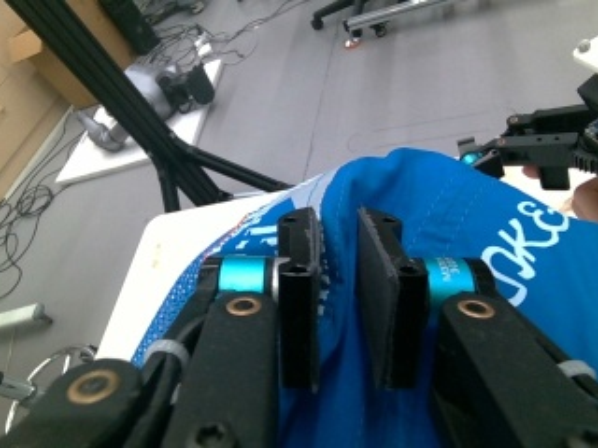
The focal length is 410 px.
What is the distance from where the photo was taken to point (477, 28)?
159.2cm

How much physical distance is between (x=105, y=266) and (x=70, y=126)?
4.737 ft

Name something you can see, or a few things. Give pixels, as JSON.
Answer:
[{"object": "blue cap", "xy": [498, 215]}]

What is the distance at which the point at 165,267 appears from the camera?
0.543 metres

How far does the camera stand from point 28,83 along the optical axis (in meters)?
2.558

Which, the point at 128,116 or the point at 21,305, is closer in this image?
the point at 128,116

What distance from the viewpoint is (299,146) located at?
5.180 feet

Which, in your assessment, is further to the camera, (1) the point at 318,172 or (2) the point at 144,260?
(1) the point at 318,172

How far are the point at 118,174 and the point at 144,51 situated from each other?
49.28 inches

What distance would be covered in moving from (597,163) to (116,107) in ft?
3.837

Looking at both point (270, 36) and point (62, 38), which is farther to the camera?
point (270, 36)

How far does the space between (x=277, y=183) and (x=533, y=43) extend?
1.030 meters

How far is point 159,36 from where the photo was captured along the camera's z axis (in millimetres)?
2917

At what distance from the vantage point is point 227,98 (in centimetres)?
201.5

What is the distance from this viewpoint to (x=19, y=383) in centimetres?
102.7

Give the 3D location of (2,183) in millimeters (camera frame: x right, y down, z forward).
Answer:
(-1742, -236, 2360)

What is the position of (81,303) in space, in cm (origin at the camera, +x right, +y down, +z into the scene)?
(-82.9, 30.3, 153.4)

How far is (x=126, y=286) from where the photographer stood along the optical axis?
0.539m
